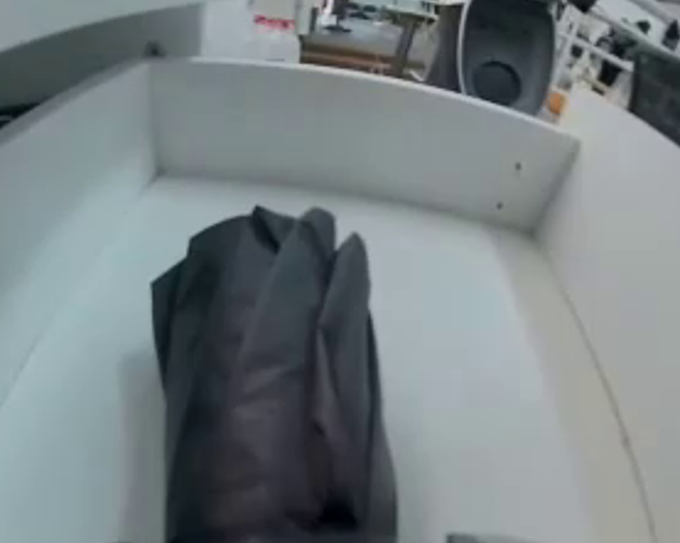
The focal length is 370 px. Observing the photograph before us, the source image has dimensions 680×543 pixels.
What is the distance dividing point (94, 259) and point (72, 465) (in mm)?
119

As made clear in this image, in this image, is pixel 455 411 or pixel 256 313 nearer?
pixel 256 313

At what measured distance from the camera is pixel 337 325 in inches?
3.99

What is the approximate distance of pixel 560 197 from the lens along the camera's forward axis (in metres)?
0.25

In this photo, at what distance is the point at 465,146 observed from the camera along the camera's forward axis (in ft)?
0.81

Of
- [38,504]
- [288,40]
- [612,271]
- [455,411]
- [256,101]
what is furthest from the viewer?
[288,40]

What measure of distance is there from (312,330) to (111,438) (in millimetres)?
85

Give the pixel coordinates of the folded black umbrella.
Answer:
(271, 453)

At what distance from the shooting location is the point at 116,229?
0.20m

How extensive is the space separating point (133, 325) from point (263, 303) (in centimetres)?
9.5

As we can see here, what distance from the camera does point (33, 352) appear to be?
0.12 metres

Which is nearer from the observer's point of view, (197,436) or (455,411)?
(197,436)

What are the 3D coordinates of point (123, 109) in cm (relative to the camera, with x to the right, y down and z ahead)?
(-12.0, -10.0, 19.3)

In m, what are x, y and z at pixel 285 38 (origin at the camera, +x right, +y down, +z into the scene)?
(-0.342, -1.731, 2.616)

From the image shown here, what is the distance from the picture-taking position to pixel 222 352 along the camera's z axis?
0.266 ft

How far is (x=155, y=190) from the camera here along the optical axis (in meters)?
0.23

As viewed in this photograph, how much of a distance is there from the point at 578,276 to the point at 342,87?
0.607ft

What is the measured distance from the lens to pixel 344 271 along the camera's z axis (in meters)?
0.10
